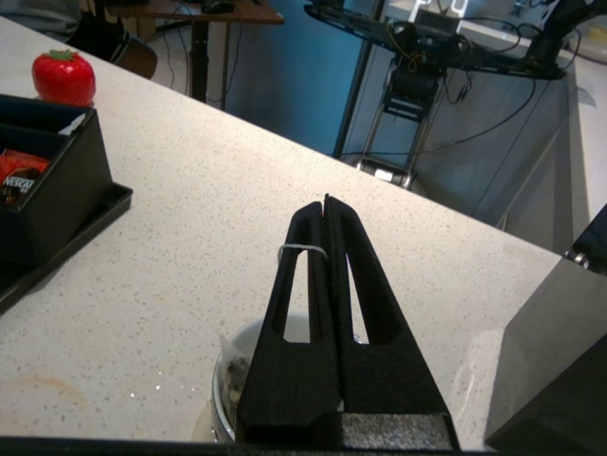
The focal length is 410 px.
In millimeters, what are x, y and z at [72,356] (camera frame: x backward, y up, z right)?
(-283, -92, -166)

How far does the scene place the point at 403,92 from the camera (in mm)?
1236

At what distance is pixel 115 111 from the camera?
54.6cm

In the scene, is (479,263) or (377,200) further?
(377,200)

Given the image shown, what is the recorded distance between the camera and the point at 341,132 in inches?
67.77

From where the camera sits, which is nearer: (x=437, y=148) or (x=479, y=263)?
(x=479, y=263)

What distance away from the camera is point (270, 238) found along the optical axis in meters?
0.41

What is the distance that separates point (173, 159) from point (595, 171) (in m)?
0.64

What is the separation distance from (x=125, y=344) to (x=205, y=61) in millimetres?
1321

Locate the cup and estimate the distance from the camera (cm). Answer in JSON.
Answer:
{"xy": [238, 344], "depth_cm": 20.9}

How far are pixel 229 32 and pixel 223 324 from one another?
161.0 cm

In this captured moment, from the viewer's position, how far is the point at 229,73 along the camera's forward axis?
1799mm

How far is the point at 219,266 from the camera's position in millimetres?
369

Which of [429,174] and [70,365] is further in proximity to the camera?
[429,174]

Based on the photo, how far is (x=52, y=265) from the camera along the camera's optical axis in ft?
1.07

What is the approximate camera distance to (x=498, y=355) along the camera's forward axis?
34.1cm

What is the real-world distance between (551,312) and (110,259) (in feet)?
1.15

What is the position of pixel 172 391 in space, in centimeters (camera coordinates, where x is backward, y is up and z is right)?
(-27.6, -11.2, -9.1)
